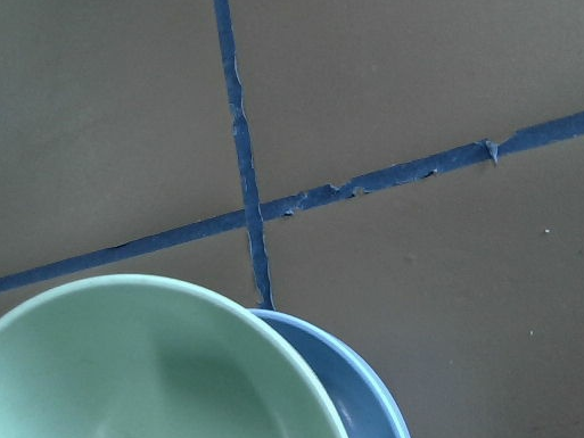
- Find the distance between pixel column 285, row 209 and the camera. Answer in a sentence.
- The depth is 28.6 centimetres.
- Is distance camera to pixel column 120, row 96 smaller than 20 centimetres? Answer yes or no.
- no
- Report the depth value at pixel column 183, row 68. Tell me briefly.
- 33.2 centimetres.
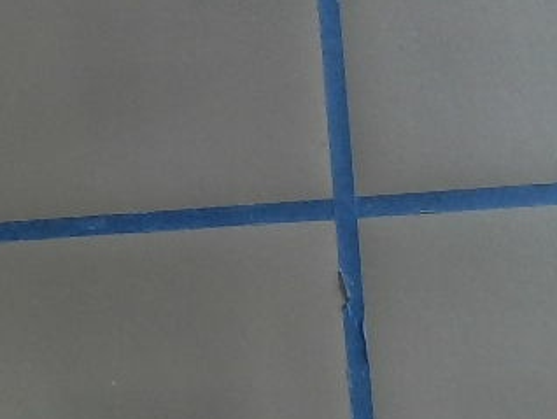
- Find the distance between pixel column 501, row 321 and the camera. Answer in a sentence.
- The depth is 38.9 centimetres.
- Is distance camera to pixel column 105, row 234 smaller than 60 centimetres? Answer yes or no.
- yes
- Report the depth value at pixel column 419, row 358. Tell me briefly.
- 38.9 centimetres.
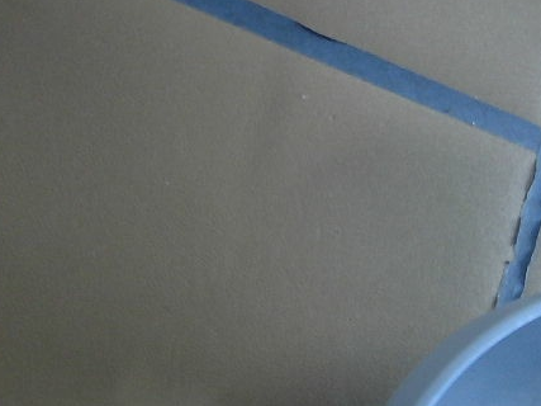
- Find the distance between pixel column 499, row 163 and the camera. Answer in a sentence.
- The depth is 21.1 centimetres.
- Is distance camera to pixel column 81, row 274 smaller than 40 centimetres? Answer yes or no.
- yes
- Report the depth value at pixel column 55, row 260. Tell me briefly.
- 18.1 centimetres.
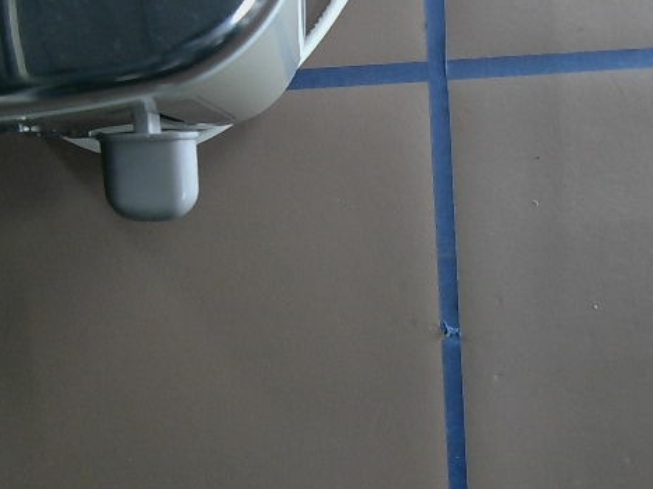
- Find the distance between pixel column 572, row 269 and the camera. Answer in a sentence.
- The depth is 33.8 centimetres.
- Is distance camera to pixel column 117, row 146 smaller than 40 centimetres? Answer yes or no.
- yes
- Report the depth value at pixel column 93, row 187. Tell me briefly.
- 32.5 centimetres.
